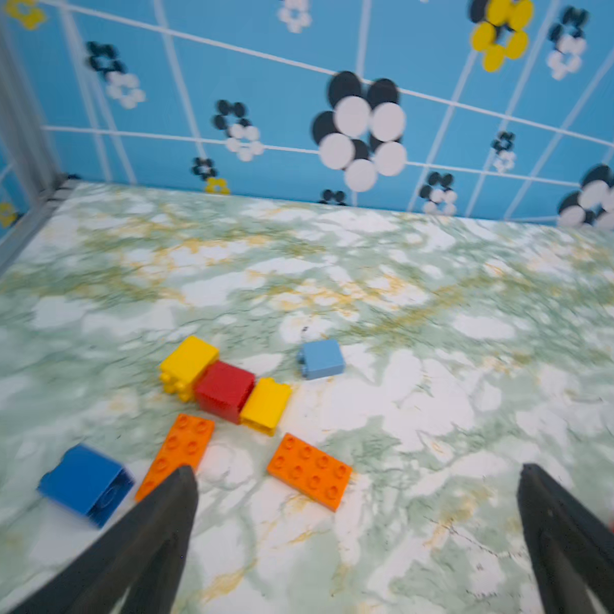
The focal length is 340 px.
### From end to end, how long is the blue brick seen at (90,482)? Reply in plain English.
Approximately 4.9 cm.

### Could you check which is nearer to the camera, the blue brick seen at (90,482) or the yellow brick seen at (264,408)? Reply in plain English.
The blue brick sits closer.

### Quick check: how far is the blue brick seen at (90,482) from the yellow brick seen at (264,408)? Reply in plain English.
~12.6 cm

